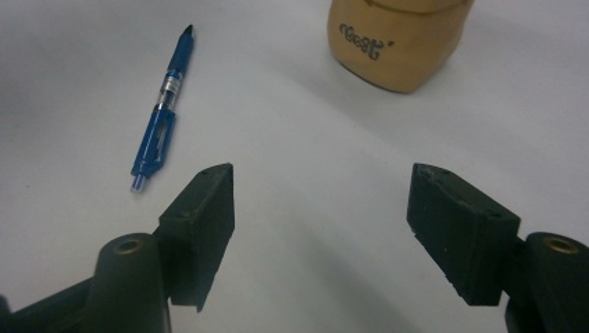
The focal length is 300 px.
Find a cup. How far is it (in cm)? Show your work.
Pixel: (392, 47)
Endpoints: (329, 47), (454, 47)
Span in pixels = 454 - 329 = 125 px
Actual span ≈ 7.6 cm
Depth = focal length · actual span / span in pixels = 300 · 7.6 / 125 = 18.2 cm
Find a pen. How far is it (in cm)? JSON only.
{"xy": [160, 118], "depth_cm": 19.8}
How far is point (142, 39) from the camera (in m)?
0.26
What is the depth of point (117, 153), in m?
0.20
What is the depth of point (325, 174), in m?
0.17
